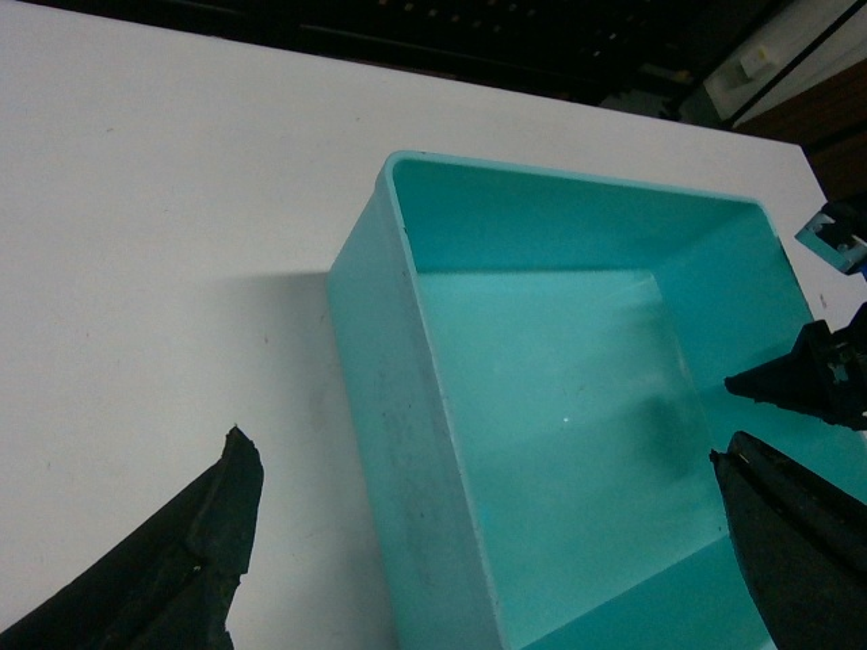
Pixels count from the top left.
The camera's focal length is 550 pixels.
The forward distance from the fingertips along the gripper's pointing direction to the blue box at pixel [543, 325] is 9.9 in.
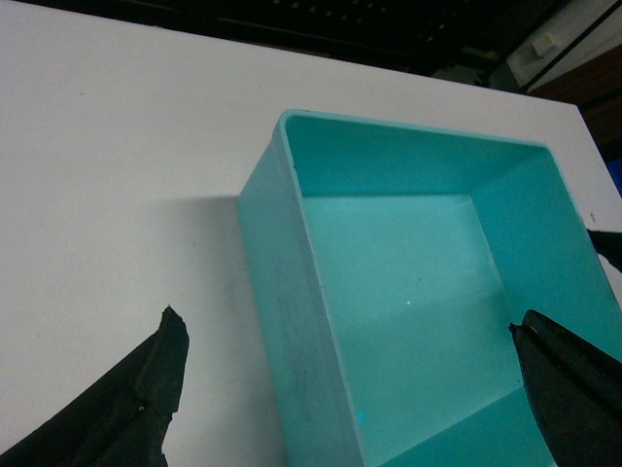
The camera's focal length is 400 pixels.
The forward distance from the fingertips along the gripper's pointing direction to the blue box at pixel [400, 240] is 9.9 in.
